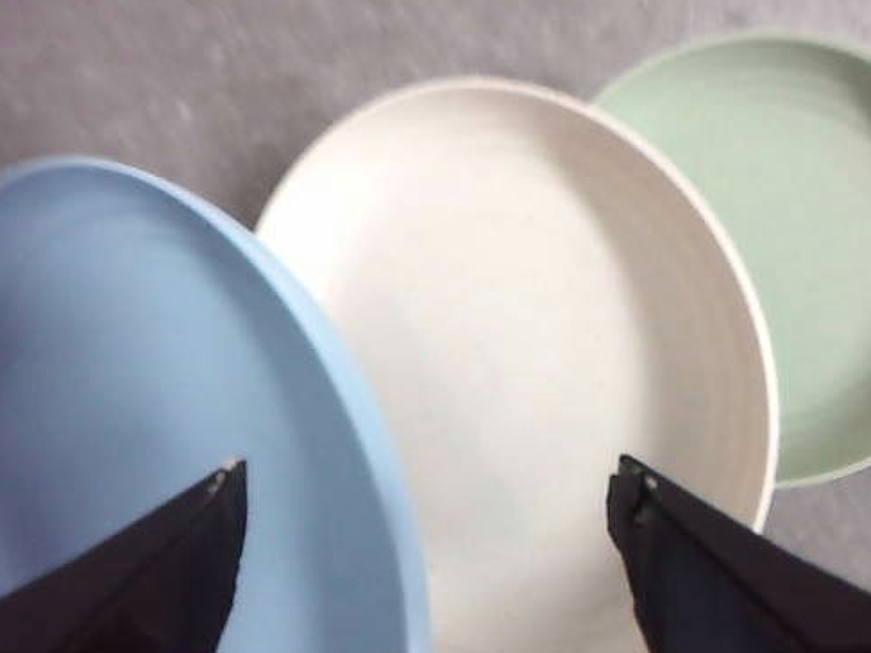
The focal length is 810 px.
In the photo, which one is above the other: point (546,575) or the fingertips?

the fingertips

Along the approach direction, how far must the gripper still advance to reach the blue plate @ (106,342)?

102 mm

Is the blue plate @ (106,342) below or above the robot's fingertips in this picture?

above

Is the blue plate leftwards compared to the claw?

yep

